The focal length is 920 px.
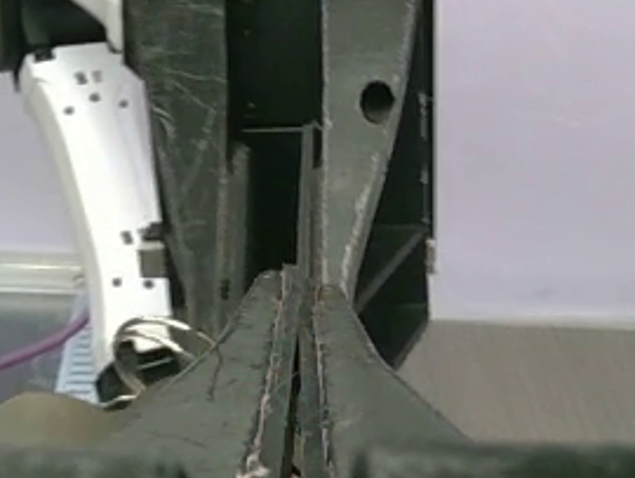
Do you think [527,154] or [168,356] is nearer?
[168,356]

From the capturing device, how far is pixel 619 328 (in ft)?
2.776

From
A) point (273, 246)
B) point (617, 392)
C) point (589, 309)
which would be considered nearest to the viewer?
point (273, 246)

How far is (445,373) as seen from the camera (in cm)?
76.8

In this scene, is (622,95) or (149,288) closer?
(149,288)

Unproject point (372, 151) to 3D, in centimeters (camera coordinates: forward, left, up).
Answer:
(19.3, -1.2, 1.8)

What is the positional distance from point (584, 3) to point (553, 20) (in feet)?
0.092

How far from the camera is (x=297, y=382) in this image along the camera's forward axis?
0.118 m

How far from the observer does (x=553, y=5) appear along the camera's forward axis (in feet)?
2.479

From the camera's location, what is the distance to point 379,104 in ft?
0.656

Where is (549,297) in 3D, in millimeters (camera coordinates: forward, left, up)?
(894, -223, -56)

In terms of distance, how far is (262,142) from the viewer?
0.712ft

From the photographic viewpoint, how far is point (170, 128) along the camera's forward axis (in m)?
0.198

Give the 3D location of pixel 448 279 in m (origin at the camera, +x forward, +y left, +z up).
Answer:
(0.893, -0.126, -0.038)

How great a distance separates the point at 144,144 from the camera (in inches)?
21.71

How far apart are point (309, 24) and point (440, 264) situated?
2.269 ft

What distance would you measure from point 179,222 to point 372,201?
0.132 feet

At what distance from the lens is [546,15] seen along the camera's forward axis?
2.494 feet

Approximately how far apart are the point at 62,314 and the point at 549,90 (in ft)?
1.507

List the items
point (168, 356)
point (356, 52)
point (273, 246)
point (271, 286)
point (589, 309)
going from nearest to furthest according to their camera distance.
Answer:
point (271, 286) < point (356, 52) < point (273, 246) < point (168, 356) < point (589, 309)

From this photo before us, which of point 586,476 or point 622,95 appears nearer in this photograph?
point 586,476

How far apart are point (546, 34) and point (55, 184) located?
0.444m

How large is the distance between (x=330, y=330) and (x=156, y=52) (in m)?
0.104
